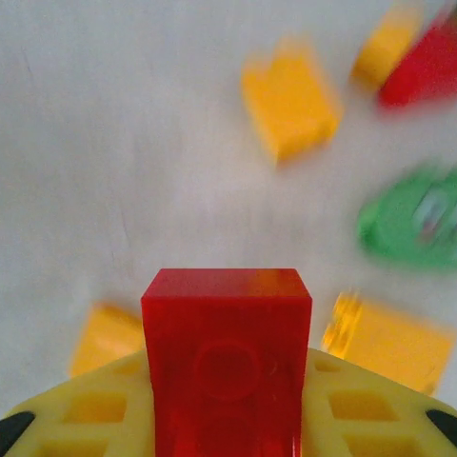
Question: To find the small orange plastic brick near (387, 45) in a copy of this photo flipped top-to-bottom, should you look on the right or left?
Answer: Right

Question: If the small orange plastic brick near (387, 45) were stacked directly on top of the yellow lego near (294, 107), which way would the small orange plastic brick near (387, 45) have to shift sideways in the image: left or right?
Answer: Left

